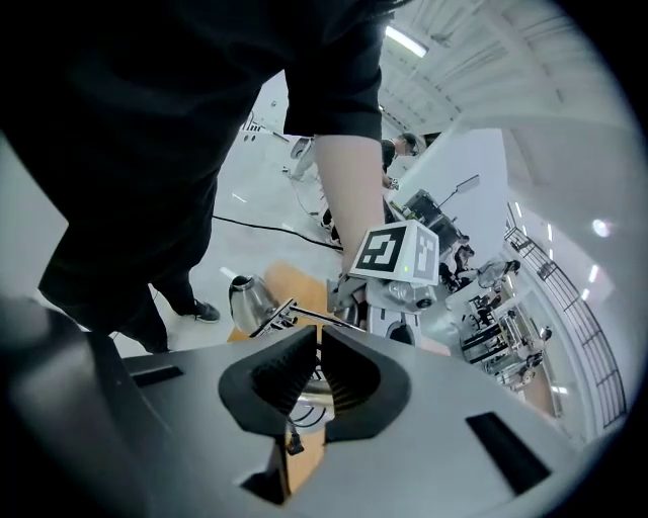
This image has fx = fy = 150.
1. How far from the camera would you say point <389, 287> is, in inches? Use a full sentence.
Point <389, 287> is at a depth of 5.4 in.
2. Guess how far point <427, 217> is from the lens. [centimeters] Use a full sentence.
Point <427, 217> sits 245.6 cm from the camera.
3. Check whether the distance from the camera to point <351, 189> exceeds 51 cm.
no
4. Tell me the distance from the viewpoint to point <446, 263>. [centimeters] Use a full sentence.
The distance from the camera to point <446, 263> is 293.4 cm.
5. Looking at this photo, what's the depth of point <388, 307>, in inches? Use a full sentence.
The depth of point <388, 307> is 5.7 in.
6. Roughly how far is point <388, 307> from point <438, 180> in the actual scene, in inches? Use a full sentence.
The distance separating point <388, 307> and point <438, 180> is roughly 119.6 in.
